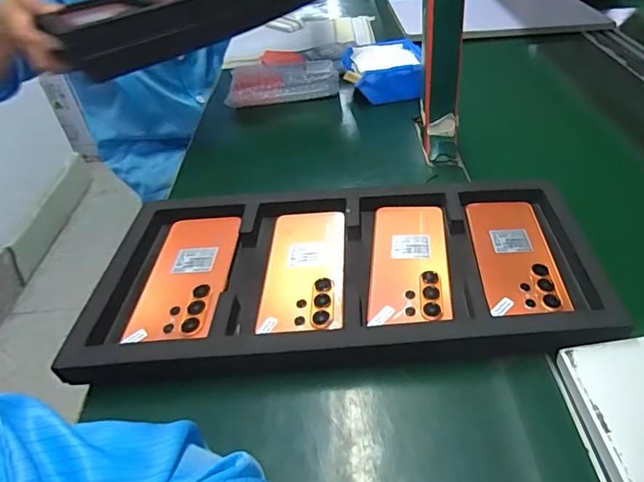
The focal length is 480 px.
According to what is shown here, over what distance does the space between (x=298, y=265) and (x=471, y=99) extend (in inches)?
44.23

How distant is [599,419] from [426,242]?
8.96 inches

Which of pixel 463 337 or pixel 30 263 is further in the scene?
pixel 30 263

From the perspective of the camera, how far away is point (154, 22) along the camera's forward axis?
0.60 m

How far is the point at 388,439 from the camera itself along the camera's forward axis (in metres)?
0.38

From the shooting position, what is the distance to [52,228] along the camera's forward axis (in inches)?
71.45

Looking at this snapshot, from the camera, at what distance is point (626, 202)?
119.8cm

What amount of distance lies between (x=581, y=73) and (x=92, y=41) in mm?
1213

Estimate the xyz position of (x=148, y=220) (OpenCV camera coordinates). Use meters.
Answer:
(-0.188, -0.026, 0.577)

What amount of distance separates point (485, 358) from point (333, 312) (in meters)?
0.14

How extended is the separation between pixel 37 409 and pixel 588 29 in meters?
1.20

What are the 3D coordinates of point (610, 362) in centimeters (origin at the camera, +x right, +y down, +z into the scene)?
(24.1, 10.2, 37.9)

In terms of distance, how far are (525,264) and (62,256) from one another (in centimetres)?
167.3

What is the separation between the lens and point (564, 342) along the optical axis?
39.1 centimetres

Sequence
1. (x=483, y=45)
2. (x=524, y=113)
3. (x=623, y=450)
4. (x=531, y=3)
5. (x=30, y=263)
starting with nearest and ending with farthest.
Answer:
(x=623, y=450) → (x=483, y=45) → (x=531, y=3) → (x=524, y=113) → (x=30, y=263)

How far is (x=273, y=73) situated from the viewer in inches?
32.29

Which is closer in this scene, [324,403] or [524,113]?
[324,403]

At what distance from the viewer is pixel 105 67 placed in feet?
1.99

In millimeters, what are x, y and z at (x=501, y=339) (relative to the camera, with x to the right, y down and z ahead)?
(152, 82, 393)

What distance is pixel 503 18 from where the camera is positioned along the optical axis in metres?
1.19

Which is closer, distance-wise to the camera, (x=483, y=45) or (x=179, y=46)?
(x=179, y=46)

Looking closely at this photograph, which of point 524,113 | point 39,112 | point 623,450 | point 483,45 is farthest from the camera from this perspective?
point 39,112

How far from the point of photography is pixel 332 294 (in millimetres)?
465
